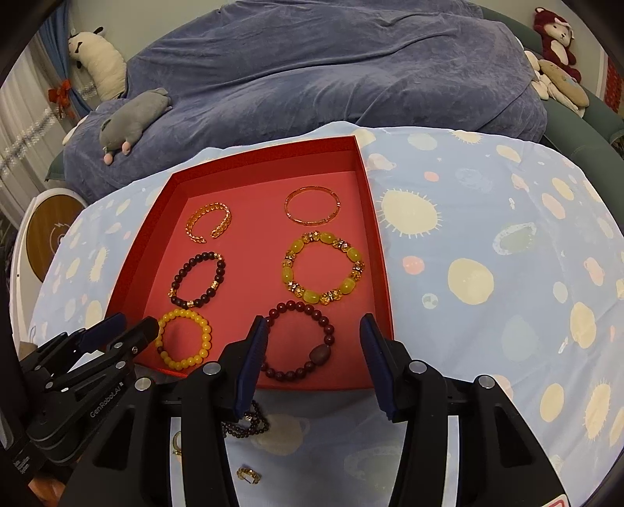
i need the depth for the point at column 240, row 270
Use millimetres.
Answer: It's about 220 millimetres away.
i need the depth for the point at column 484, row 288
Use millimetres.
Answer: It's about 169 millimetres away.
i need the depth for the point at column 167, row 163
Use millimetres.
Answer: It's about 739 millimetres away.
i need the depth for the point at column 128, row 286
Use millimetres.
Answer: It's about 193 millimetres away.
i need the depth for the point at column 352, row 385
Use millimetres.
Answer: It's about 150 millimetres away.
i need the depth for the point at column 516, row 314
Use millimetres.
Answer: It's about 149 millimetres away.
